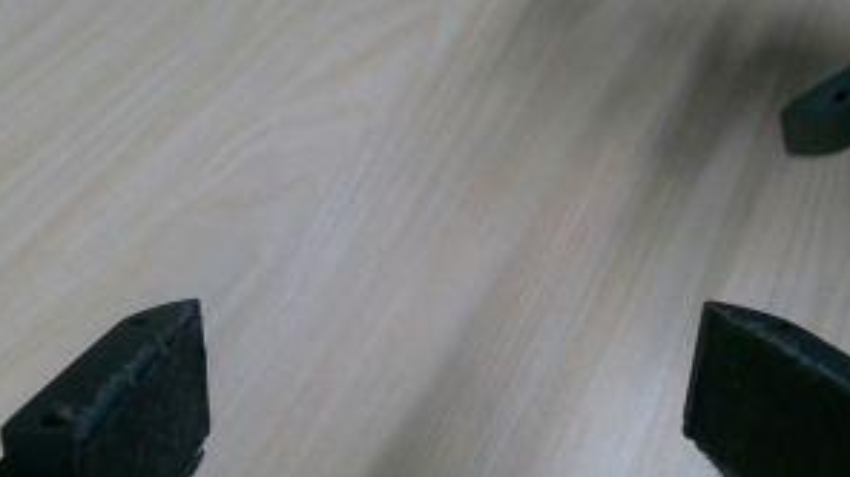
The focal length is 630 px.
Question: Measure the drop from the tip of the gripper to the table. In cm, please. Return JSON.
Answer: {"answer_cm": 6.5}

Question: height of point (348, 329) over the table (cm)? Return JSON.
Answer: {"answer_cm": 0.0}

